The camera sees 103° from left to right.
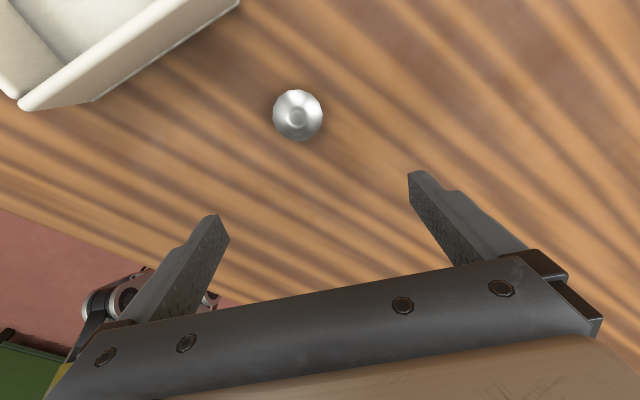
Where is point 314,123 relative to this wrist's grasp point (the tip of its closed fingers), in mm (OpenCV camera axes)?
(0, -50, 1)

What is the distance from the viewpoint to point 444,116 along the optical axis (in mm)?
169

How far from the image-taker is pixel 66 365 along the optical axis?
574 mm

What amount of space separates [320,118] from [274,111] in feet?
0.089

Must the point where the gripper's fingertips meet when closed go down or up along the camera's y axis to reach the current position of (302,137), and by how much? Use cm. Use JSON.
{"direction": "up", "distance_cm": 4.3}

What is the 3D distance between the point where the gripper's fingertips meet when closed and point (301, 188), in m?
0.041

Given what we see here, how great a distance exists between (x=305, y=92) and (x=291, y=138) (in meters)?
0.028

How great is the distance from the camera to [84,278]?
1.265 metres

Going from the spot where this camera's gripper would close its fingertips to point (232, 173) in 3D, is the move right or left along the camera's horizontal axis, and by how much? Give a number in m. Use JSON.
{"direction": "left", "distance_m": 0.059}

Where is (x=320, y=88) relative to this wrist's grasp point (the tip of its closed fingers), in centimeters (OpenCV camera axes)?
(0.4, -7.4, 0.7)

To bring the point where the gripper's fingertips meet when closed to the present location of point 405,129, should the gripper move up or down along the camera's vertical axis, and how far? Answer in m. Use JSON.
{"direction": "up", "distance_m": 0.052}

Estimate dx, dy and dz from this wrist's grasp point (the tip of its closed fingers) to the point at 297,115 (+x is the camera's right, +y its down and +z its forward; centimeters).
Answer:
(-0.9, -5.4, -0.4)

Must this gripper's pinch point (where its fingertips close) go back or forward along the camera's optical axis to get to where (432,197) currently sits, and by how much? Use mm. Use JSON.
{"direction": "back", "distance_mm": 37}

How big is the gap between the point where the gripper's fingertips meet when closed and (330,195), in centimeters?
4.3

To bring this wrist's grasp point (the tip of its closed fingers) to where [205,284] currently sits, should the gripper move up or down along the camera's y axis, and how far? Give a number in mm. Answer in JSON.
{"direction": "down", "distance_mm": 36}

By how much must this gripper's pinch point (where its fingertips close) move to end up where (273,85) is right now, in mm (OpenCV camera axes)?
(-25, -75, 5)

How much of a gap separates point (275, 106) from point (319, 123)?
27 mm

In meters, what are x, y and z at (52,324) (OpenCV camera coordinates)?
(-1.462, 0.680, 1.410)

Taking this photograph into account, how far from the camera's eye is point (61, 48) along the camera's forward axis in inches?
5.59

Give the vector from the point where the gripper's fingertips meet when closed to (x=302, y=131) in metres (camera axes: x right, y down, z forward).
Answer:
(-0.007, -0.046, 0.002)
